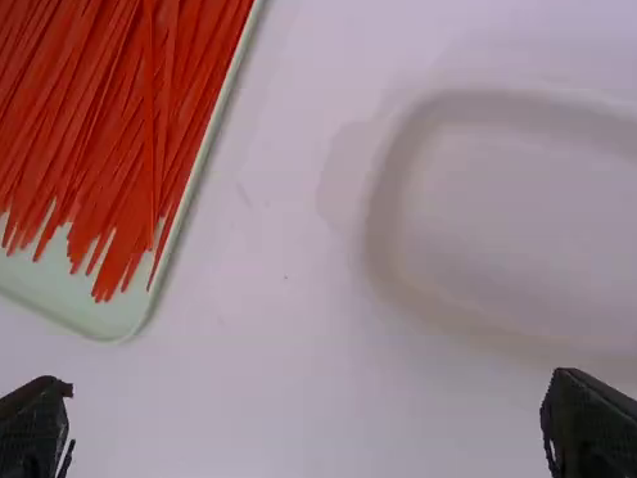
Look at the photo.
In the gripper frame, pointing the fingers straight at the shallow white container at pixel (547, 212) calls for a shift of 13.6cm to the right and 4.8cm down.
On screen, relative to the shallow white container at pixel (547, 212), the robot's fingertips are lower.
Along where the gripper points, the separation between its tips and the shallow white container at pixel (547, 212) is 18.7cm.
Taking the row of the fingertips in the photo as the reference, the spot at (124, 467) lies below it.
